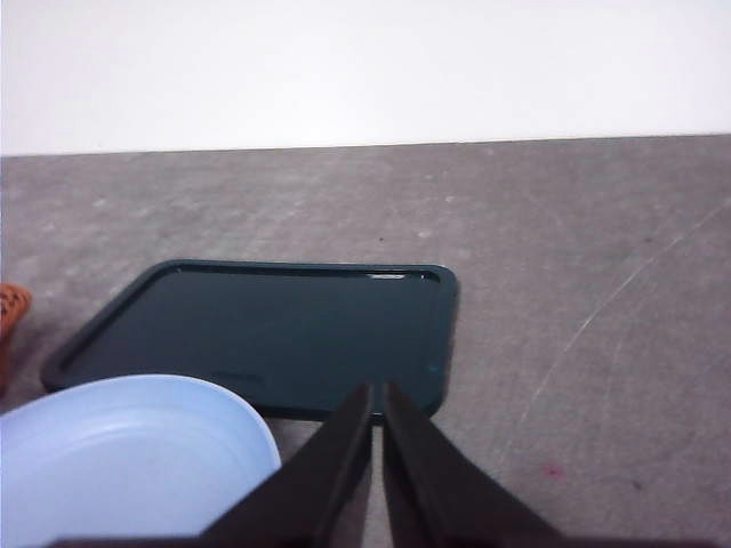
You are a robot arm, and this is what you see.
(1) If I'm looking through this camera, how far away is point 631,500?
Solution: 23.6 cm
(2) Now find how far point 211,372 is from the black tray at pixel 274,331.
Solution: 5.1 cm
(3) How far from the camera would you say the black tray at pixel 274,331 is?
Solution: 36.4 cm
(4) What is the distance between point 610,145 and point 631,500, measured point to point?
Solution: 52.4 cm
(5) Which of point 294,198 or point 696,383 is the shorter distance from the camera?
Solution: point 696,383
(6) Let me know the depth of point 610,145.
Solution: 65.2 cm
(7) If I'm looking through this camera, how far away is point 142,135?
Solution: 81.2 cm
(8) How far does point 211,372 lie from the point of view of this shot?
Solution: 33.5 cm
